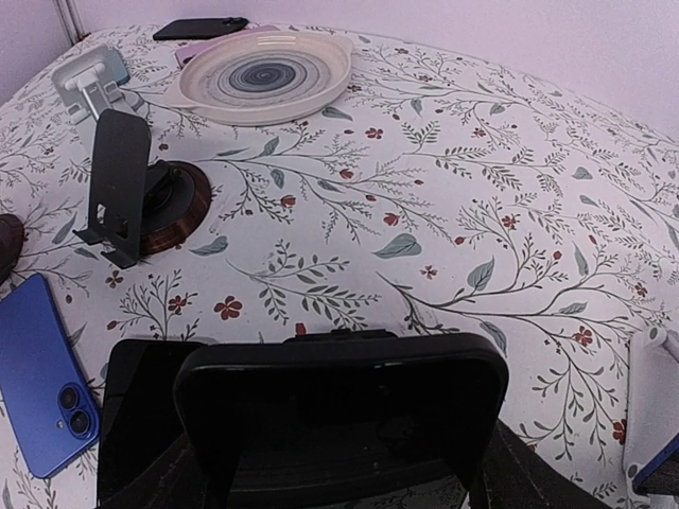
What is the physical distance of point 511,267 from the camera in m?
0.241

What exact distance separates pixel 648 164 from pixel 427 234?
1.153 feet

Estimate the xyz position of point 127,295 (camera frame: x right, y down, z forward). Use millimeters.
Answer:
(-146, 30, 218)

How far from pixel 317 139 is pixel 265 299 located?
157 mm

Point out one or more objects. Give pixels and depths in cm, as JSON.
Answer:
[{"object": "black phone stand", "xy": [117, 180], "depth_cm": 21.0}]

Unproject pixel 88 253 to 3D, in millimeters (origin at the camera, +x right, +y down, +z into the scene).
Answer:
(-196, 2, 234)

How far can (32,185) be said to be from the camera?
0.905ft

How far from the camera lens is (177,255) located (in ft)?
0.778

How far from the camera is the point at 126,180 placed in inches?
8.10

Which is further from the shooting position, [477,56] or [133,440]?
[477,56]

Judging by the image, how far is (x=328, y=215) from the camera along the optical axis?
0.855ft

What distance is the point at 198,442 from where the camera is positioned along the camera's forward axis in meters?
0.068

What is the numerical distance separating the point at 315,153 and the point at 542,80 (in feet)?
1.201

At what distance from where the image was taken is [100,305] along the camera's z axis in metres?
0.212

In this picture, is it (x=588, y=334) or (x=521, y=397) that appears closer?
(x=521, y=397)

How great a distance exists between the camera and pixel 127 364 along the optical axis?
183 millimetres

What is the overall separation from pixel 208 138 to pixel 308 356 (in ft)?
0.973

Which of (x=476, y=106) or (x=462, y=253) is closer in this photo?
(x=462, y=253)
